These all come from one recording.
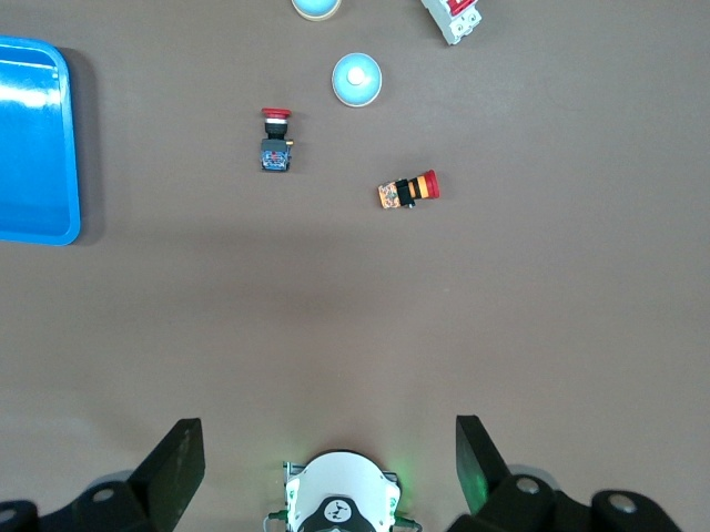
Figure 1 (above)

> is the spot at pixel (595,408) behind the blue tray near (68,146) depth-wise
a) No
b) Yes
b
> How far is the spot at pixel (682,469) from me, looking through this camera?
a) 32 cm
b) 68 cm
b
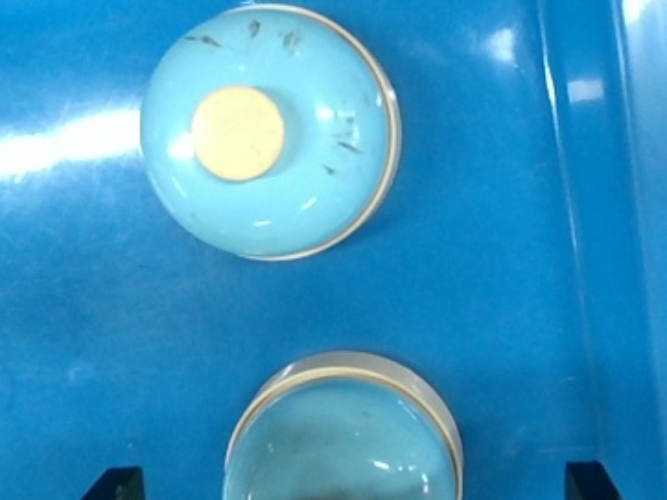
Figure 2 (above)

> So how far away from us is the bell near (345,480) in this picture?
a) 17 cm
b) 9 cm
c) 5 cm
a
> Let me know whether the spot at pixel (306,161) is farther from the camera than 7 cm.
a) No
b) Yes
b
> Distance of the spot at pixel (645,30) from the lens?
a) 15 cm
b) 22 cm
a
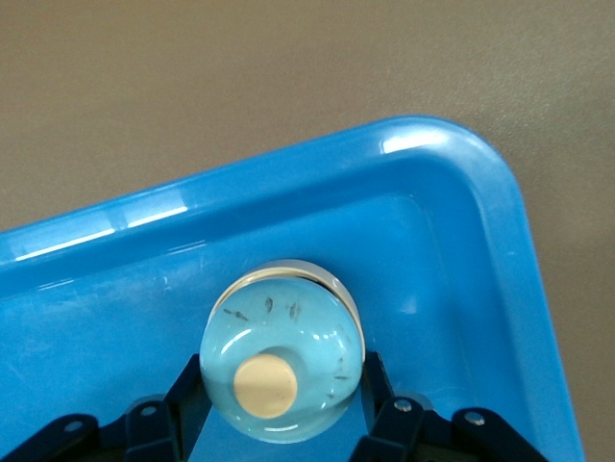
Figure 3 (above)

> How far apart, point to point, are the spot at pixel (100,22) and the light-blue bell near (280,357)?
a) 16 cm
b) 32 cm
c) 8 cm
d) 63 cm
a
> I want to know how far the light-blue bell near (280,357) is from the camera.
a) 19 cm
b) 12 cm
b
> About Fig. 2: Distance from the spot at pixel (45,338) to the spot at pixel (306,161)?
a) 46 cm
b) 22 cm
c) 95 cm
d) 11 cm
d
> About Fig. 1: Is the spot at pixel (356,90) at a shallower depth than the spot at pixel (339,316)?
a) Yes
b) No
a
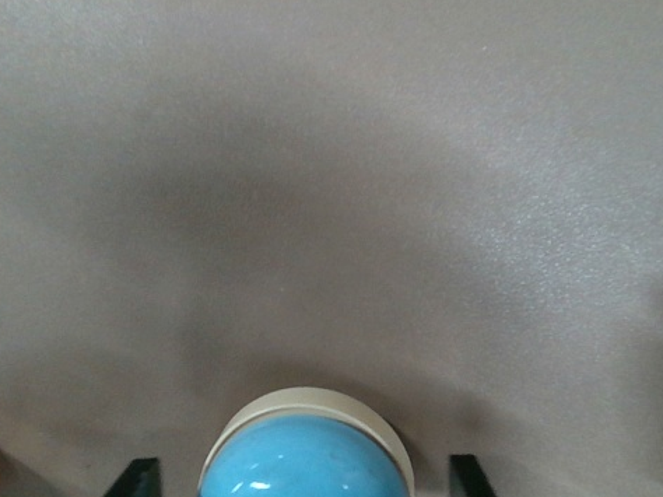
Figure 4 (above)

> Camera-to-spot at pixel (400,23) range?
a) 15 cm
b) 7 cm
a
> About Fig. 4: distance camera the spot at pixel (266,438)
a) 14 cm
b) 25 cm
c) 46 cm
a
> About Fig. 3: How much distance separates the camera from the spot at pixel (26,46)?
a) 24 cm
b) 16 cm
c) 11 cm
b
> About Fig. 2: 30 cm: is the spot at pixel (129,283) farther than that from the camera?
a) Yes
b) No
b
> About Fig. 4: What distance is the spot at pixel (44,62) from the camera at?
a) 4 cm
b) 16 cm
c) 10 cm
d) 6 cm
b
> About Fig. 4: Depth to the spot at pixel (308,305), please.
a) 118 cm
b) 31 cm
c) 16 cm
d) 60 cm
c
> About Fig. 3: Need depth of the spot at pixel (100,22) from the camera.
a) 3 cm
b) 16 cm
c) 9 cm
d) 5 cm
b
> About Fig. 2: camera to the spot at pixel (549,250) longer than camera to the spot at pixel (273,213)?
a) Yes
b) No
a
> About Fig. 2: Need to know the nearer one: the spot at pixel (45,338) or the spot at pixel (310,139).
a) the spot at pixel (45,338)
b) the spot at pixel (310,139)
b
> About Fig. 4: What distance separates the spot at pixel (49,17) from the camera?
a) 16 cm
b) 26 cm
a
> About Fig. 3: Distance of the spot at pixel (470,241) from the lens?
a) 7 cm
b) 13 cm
b
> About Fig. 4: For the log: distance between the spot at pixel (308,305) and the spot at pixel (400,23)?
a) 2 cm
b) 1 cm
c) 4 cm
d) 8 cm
d
